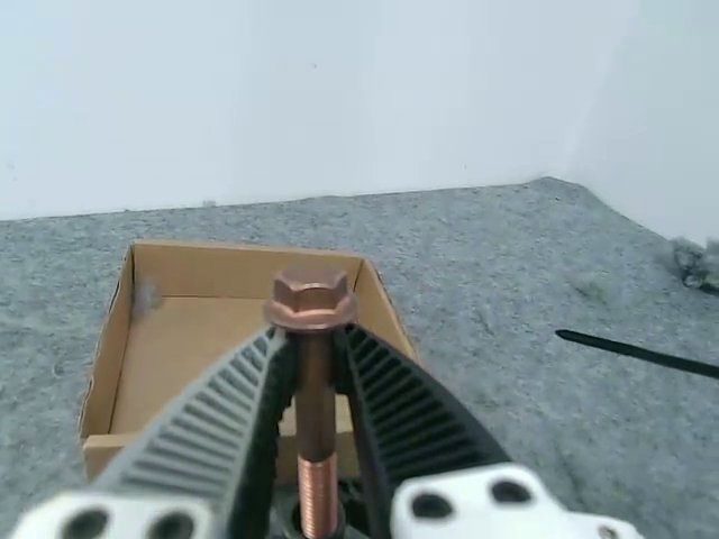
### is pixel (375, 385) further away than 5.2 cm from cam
yes

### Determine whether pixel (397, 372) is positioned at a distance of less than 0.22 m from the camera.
yes

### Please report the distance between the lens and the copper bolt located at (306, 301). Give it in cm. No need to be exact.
11 cm

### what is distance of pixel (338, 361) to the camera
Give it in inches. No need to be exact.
5 in

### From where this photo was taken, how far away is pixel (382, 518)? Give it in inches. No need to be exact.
3 in

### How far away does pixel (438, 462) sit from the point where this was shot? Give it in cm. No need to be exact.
8 cm

